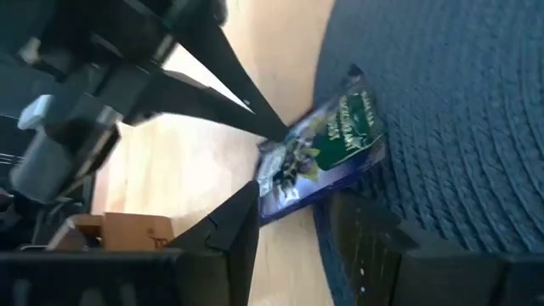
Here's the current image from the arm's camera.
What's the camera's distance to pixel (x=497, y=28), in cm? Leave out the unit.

10.2

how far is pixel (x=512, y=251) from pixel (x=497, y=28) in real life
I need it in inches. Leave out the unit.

3.1

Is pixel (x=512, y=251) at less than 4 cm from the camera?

No.

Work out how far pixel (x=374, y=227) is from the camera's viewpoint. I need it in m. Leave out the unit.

0.070

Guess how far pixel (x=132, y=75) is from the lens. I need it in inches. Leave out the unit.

4.7

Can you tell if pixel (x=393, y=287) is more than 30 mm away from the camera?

Yes.

